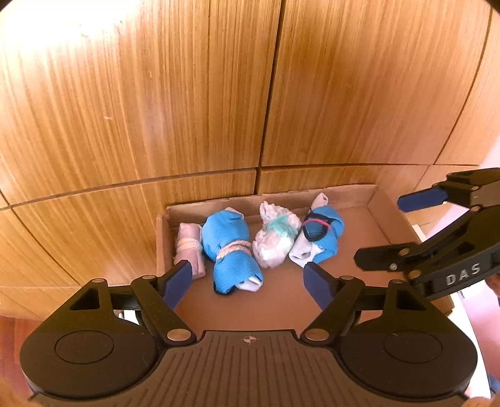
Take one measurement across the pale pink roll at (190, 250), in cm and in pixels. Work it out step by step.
Actual size ≈ 3.1 cm
Edges: (175, 252), (202, 250)
Size in pixels = √((202 - 175)² + (252 - 250)²) = 27 px
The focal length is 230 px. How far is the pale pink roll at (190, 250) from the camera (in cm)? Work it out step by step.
Distance = focal length × actual size / size in pixels = 230 × 3.1 / 27 = 26.4 cm
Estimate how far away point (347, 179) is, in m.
0.311
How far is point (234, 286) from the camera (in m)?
0.239
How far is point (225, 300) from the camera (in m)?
0.239
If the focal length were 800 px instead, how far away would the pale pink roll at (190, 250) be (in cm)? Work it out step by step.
Distance = focal length × actual size / size in pixels = 800 × 3.1 / 27 = 91.9 cm
